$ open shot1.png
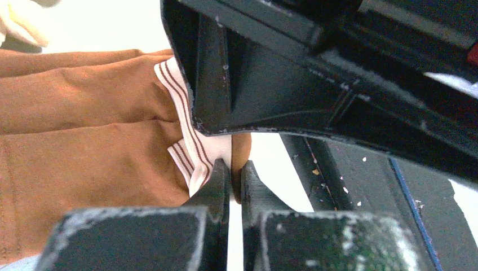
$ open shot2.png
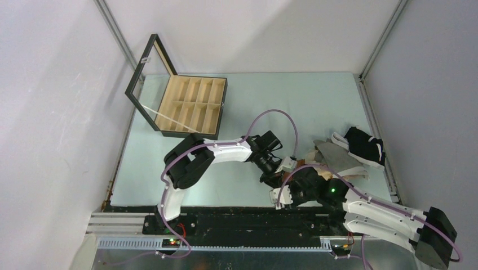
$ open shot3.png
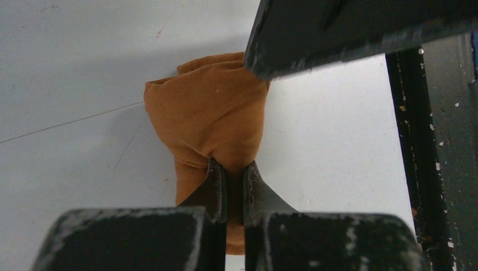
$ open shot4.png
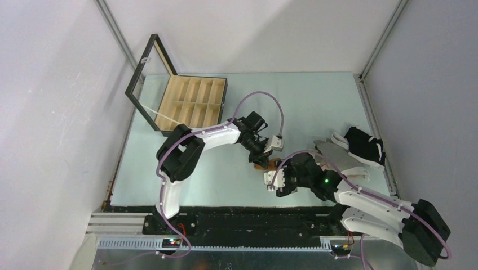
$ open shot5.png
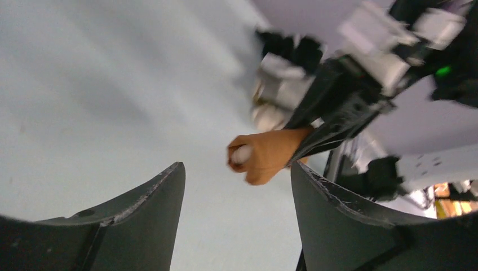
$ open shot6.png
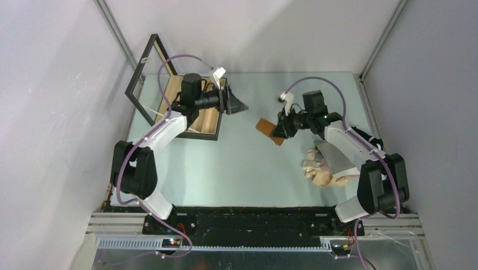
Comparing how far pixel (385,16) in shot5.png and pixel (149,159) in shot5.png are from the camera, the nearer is pixel (385,16) in shot5.png.
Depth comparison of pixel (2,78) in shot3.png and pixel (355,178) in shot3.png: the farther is pixel (355,178) in shot3.png.
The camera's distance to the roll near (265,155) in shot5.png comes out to 235 mm.
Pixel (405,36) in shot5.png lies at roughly 165 mm from the camera.
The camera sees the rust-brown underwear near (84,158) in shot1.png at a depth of 133 mm.
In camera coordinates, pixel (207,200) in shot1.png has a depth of 86 mm.
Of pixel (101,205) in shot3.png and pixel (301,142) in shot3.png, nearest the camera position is pixel (101,205) in shot3.png.
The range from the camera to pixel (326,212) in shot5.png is 89 mm.
